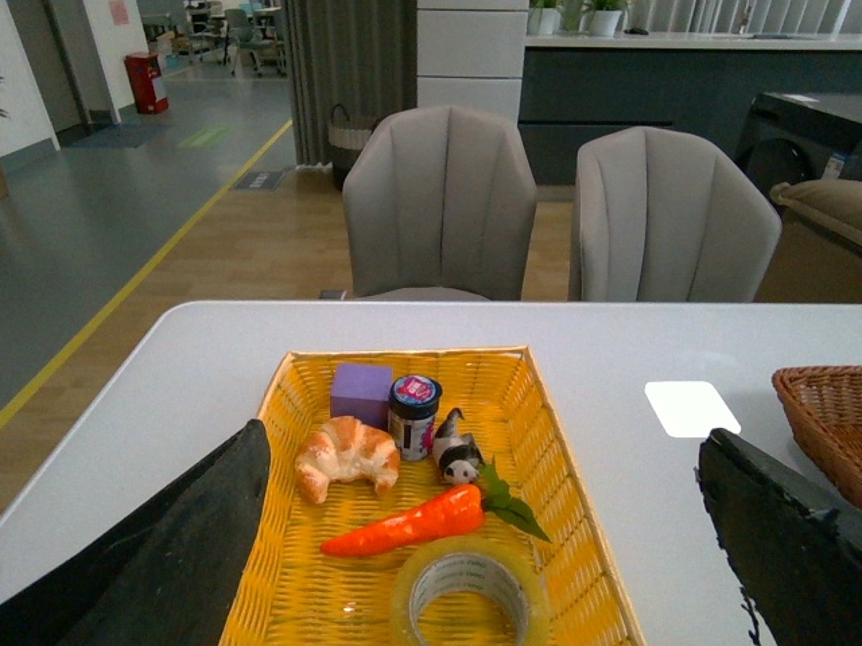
Q: Tell me which way, left or right, the TCP should go for the basket at column 301, row 595.
A: left
Q: Vertically, in the gripper's view, how far is the tape from the jaws' center line, in centimeters?
A: 28.4 centimetres down
Q: In the camera's picture, would you move the gripper up or down to point at the basket at column 301, row 595?
A: down
Q: How far must the jaws travel forward to reach the level of the tape, in centimeters?
A: 18.3 centimetres
Q: Quick one: depth of the basket at column 301, row 595, in centimeters?
A: 41.1 centimetres
